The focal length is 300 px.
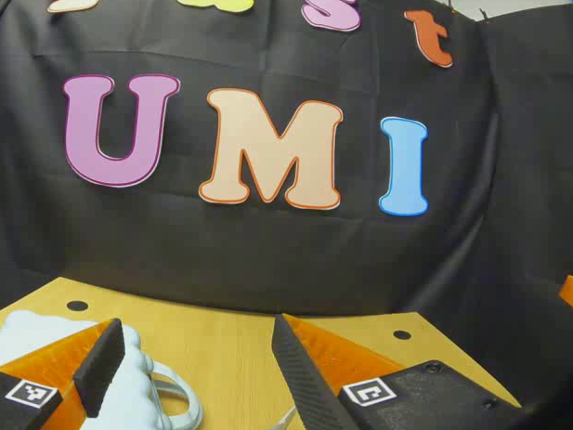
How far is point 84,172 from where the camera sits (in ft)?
1.96

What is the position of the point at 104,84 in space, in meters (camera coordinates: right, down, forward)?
(-0.440, -0.382, 0.578)

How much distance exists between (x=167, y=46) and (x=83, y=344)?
0.80m

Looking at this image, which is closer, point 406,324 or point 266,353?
point 266,353

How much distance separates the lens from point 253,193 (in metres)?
0.73

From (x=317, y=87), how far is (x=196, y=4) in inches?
17.58

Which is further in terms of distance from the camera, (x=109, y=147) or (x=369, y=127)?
(x=369, y=127)

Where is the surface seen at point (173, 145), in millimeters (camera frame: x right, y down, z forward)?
(-267, -191, 656)

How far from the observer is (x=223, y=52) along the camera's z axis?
0.67m

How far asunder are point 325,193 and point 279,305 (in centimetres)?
35.9

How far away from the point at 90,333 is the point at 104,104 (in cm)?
71.3

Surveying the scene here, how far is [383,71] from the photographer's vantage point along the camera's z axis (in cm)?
82.7

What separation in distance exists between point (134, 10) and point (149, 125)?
42.5 centimetres

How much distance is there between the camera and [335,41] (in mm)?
770

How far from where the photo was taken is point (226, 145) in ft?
2.25

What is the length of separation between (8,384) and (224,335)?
742 mm

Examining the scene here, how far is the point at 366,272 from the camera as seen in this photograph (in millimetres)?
853

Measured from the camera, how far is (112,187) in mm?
633

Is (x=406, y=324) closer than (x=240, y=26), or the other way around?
(x=240, y=26)

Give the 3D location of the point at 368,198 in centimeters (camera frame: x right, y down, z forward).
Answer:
(23.5, -4.9, 82.5)

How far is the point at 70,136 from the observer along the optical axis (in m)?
0.57
